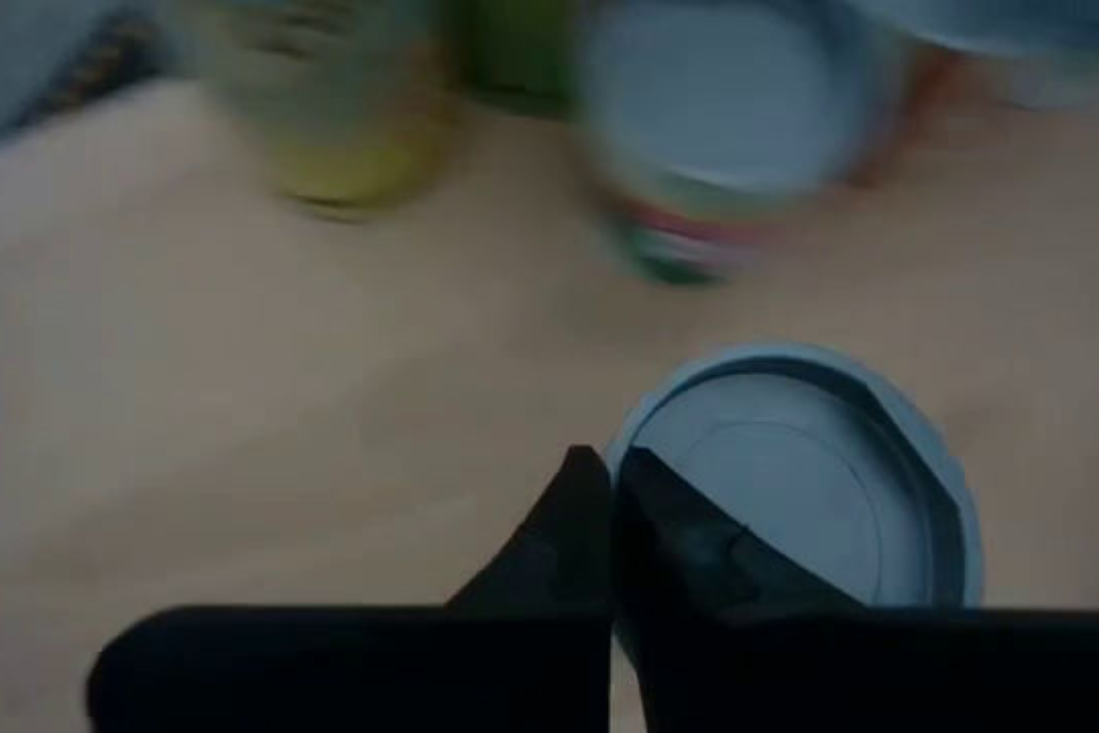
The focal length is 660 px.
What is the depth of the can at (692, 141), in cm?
14.7
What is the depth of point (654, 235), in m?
0.164
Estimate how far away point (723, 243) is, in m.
0.166
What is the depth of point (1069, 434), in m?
0.179
